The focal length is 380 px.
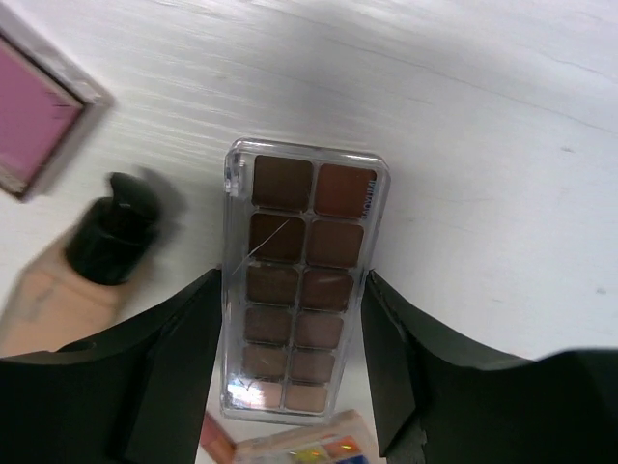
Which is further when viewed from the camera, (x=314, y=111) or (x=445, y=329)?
(x=314, y=111)

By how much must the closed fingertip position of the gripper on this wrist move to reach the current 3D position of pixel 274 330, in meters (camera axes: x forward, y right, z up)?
(0.003, -0.008, -0.021)

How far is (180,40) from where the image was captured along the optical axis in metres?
0.11

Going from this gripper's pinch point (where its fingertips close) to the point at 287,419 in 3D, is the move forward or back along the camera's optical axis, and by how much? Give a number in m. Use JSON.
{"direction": "forward", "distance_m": 0.027}

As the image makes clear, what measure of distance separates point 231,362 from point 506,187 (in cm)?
12.7

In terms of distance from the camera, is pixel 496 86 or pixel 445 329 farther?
pixel 496 86

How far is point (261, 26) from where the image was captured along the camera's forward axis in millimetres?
108

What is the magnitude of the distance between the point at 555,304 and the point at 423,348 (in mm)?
116

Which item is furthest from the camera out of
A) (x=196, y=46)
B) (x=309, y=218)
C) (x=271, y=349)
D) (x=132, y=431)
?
(x=271, y=349)

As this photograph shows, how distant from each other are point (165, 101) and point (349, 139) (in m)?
0.06

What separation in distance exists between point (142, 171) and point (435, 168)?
100 mm

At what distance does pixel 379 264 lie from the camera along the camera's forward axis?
0.15 metres

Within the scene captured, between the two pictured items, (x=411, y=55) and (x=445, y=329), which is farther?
(x=411, y=55)

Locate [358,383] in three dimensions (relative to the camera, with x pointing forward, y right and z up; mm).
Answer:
(181, 24, -70)

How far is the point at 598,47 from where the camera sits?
4.36 inches

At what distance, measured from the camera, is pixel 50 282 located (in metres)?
0.12

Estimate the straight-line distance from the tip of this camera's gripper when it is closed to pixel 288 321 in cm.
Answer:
1.7

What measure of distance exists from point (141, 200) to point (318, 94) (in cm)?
6.3

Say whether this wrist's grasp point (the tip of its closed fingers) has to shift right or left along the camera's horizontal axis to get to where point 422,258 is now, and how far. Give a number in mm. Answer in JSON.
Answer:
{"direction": "right", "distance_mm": 50}

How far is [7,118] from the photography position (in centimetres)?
11.4

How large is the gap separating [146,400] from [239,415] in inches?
4.34

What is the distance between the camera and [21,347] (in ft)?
0.42

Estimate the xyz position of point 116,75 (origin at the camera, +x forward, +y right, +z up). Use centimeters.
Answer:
(11.4, -5.9, 4.9)

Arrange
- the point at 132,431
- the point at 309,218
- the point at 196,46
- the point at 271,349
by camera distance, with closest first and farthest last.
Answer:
the point at 132,431 → the point at 196,46 → the point at 309,218 → the point at 271,349

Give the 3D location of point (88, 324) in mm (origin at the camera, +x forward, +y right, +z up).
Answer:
(123, -73, -28)

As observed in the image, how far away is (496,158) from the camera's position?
127 mm

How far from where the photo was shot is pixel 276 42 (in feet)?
0.36
